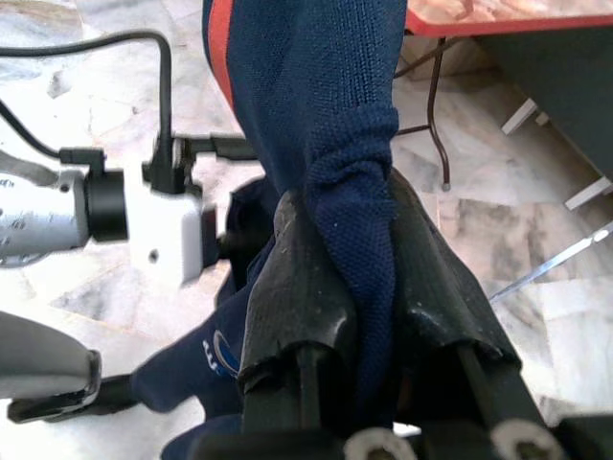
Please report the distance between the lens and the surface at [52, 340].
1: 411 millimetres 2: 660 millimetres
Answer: 1: 411 millimetres
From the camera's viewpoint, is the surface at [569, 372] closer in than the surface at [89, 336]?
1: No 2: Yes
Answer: 1: No
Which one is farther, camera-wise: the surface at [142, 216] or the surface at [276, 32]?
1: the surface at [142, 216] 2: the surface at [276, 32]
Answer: 1: the surface at [142, 216]
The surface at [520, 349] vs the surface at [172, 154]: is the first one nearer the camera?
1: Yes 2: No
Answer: 2: No
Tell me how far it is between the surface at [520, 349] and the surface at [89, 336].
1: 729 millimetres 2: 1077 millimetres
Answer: 2: 1077 millimetres
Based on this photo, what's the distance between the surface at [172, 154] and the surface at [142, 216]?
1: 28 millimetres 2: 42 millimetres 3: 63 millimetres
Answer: 2: 42 millimetres
